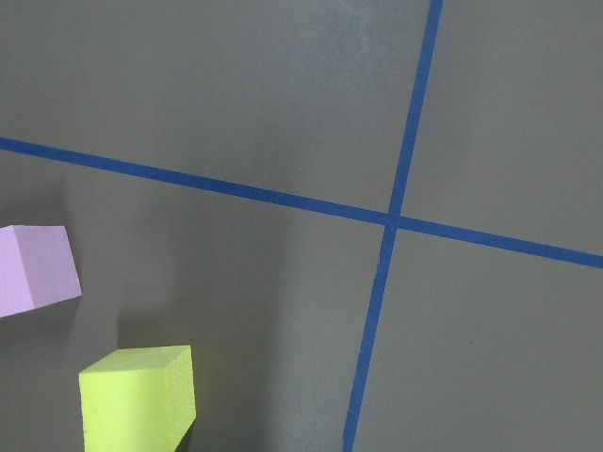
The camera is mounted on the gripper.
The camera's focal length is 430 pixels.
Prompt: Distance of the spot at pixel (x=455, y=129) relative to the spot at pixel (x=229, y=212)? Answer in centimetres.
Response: 20.0 cm.

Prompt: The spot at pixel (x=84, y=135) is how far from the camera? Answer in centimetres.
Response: 36.4 cm.

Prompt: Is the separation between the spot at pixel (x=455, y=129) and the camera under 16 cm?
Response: No.

